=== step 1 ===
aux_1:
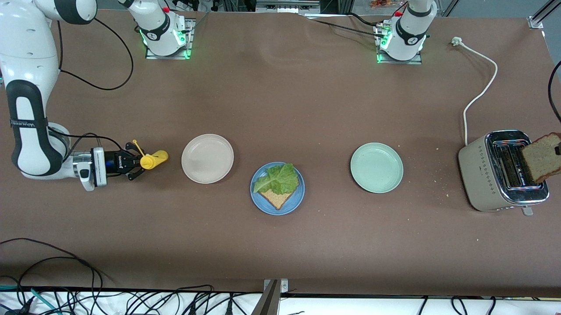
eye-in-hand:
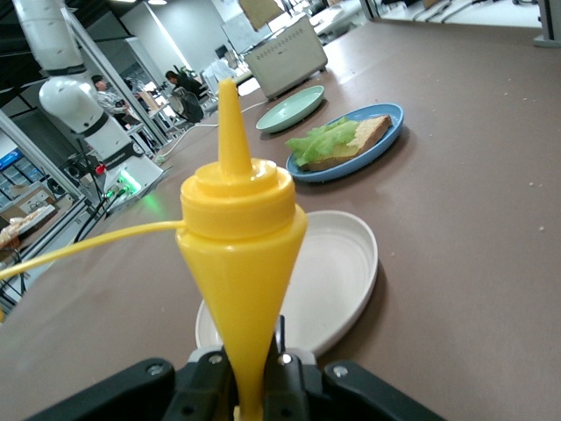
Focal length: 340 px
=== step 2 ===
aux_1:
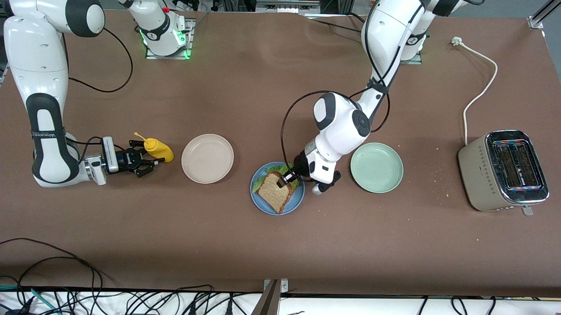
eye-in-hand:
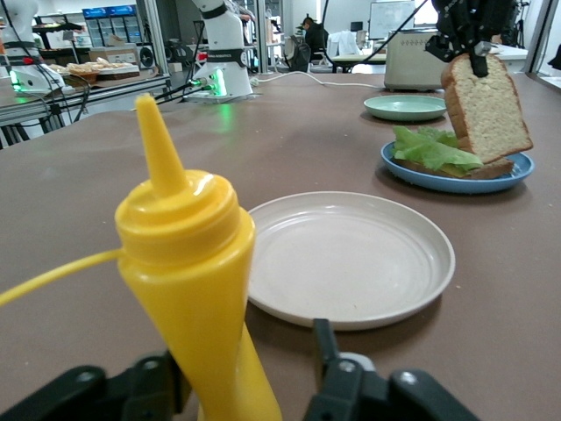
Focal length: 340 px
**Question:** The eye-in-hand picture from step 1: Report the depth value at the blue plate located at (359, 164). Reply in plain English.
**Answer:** It's 46.1cm away.

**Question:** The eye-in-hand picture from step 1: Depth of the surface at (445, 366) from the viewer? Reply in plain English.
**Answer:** The camera is 21.6cm from the surface at (445, 366).

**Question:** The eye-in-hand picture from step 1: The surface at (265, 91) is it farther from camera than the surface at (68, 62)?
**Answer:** yes

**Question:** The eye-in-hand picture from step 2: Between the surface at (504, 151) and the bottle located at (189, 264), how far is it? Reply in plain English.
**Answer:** I get 47.9cm.

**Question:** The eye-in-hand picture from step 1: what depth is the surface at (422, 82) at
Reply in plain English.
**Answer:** It's roughly 61.9cm from the lens.

